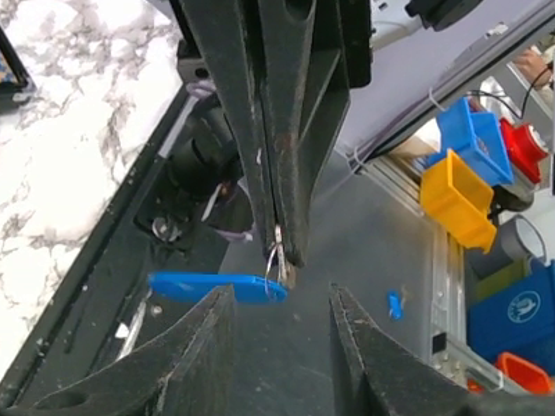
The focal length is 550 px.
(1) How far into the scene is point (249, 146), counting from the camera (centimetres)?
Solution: Approx. 17.1 centimetres.
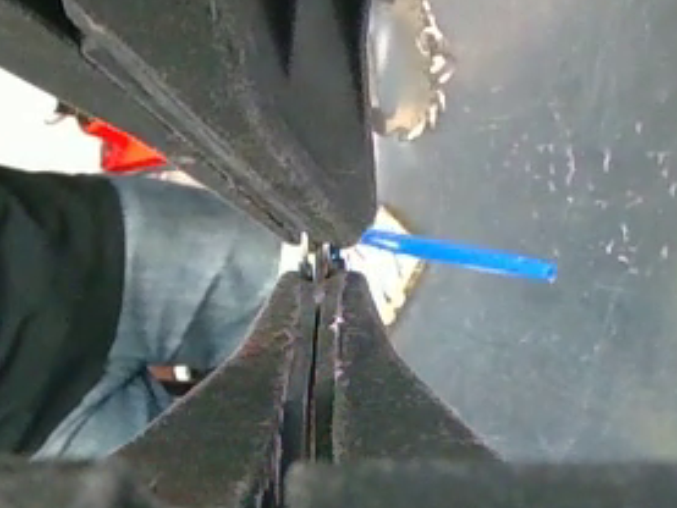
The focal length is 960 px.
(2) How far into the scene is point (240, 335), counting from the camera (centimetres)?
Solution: Approx. 114.7 centimetres.
